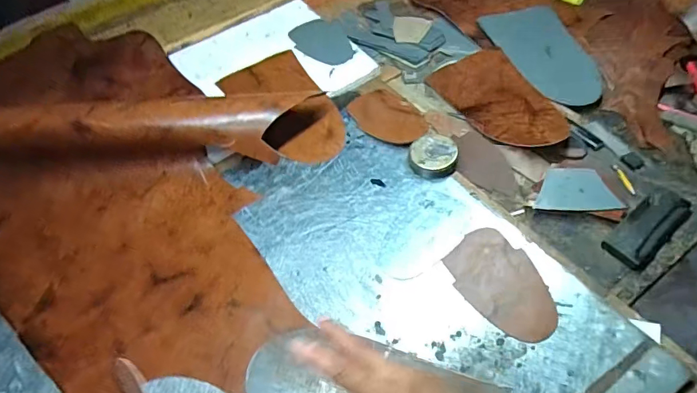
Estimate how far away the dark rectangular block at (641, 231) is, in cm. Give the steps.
Edges: (678, 195), (618, 260)
Physical size ≈ 12.5 cm
Size in the image = √((678 - 618)² + (260 - 195)²) = 88 px
Focal length ≈ 450 px
Distance from the camera = focal length · physical size / size in the image = 450 · 12.5 / 88 = 63.9 cm
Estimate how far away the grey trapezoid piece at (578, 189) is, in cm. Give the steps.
Edges: (532, 204), (626, 206)
Physical size ≈ 14.1 cm
Size in the image = √((626 - 532)² + (206 - 204)²) = 94 px
Distance from the camera = focal length · physical size / size in the image = 450 · 14.1 / 94 = 67.5 cm
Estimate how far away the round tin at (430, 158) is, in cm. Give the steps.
Edges: (408, 156), (458, 156)
Physical size ≈ 8.2 cm
Size in the image = 458 - 408 = 50 px
Distance from the camera = focal length · physical size / size in the image = 450 · 8.2 / 50 = 73.8 cm
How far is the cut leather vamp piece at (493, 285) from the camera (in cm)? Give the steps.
Edges: (460, 241), (554, 332)
Physical size ≈ 17.0 cm
Size in the image = √((554 - 460)² + (332 - 241)²) = 131 px
Distance from the camera = focal length · physical size / size in the image = 450 · 17.0 / 131 = 58.4 cm
